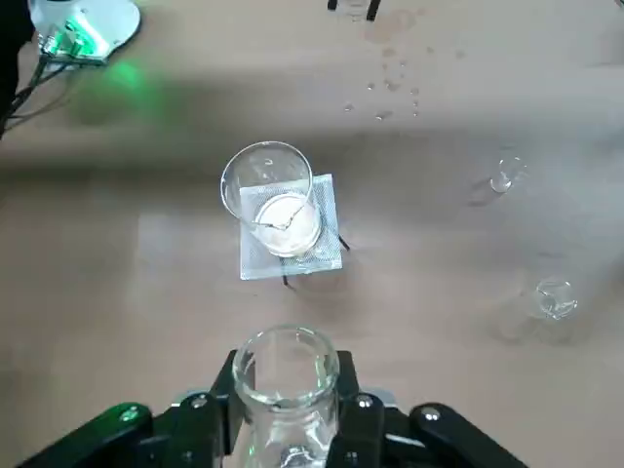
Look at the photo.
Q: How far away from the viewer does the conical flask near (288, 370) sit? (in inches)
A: approximately 5.9 inches
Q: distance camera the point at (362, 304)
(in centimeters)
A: approximately 56.5 centimeters
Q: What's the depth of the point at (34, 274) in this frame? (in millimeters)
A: approximately 655 millimeters
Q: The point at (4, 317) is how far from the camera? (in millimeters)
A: approximately 636 millimeters
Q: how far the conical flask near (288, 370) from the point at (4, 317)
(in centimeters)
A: approximately 71.4 centimeters
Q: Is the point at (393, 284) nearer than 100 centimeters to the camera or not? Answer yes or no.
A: yes
